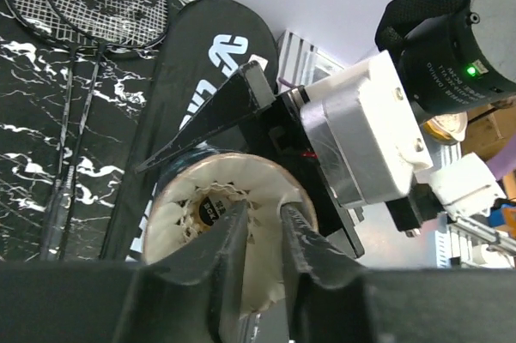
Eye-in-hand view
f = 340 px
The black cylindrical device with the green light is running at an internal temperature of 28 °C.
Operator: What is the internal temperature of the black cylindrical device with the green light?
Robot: 28 °C
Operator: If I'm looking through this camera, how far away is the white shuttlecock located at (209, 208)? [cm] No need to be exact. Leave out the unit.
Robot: 13
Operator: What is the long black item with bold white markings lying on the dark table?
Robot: It looks like a black case or cover for a racket.
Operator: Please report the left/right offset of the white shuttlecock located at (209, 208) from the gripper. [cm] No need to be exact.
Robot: 2 left
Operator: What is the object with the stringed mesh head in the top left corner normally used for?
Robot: It is normally used for hitting a shuttlecock or ball in a racket sport.
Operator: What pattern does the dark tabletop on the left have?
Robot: White marble-like veins on black
